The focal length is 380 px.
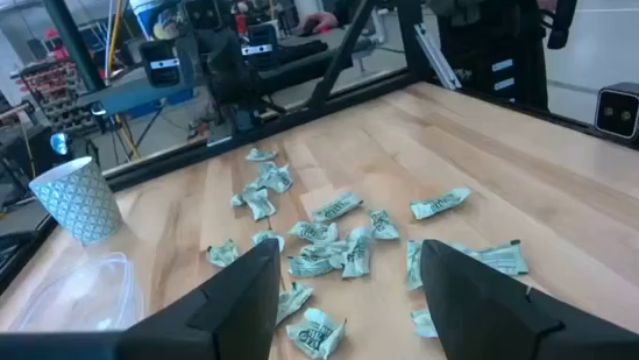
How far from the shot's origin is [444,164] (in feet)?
1.154

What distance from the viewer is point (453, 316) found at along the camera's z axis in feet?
0.279

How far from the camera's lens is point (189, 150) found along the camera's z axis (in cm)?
56.7

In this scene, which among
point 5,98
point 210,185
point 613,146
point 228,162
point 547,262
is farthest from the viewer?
point 5,98

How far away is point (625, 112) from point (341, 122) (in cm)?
29.1

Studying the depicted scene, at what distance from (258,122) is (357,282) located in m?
0.383

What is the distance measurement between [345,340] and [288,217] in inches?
5.73

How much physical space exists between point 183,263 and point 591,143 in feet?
1.210

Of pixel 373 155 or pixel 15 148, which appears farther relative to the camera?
pixel 15 148

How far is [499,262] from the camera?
241 millimetres

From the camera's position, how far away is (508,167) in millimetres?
324

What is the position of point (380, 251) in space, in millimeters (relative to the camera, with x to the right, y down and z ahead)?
(45, 53, 282)

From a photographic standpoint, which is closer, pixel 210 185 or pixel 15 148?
pixel 210 185

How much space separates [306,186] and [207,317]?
0.324 meters

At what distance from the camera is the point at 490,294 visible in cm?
7.1

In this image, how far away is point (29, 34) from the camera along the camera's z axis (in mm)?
2461

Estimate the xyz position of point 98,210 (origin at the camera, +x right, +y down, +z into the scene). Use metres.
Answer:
(-0.265, 0.036, 0.446)

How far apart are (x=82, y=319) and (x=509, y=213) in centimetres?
34.6

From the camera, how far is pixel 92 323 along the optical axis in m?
0.294

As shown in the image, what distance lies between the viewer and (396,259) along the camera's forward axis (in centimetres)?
27.1

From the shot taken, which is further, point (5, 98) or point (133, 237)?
point (5, 98)

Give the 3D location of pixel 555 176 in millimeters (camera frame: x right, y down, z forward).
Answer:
(187, -3, 298)

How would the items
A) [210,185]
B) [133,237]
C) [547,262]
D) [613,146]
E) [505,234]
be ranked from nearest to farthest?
[547,262] < [505,234] < [613,146] < [133,237] < [210,185]
